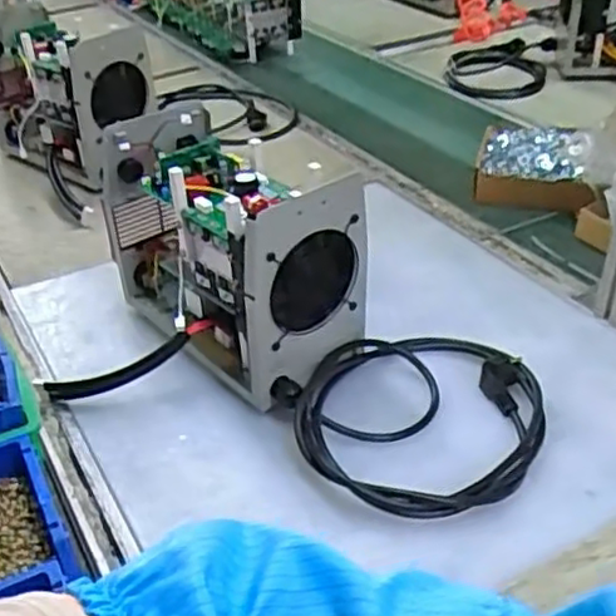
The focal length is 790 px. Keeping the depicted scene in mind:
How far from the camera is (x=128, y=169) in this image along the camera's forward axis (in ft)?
3.075

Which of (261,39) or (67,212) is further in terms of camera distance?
(261,39)

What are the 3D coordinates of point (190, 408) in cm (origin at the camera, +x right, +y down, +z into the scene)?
(-13.1, 11.1, 86.6)

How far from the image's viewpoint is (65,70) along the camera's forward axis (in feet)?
4.120

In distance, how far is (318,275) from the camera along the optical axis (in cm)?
78.8

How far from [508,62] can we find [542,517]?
1.219m

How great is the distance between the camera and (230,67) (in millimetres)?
1889

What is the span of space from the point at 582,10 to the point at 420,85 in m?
0.338

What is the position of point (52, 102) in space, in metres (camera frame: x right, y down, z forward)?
(-0.436, -0.350, 1.345)

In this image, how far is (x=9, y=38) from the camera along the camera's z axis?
136.4 centimetres

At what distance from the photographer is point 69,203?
128.6 cm

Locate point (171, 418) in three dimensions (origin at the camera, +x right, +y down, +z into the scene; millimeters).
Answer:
(-151, 122, 860)

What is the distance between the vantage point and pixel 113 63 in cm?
121.5

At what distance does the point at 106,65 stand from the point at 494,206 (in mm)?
625

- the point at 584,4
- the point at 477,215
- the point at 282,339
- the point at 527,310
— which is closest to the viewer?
the point at 282,339

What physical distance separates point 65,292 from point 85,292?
0.028 m

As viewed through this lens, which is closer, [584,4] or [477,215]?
[477,215]

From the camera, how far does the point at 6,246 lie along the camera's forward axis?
1.186 metres

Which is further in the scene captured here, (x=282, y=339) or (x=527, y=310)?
(x=527, y=310)

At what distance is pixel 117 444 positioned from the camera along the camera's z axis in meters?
0.839

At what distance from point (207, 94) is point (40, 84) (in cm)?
41.0

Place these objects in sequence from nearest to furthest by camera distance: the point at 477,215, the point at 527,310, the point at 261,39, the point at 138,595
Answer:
the point at 138,595
the point at 527,310
the point at 477,215
the point at 261,39

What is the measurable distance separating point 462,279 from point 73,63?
69.2 centimetres
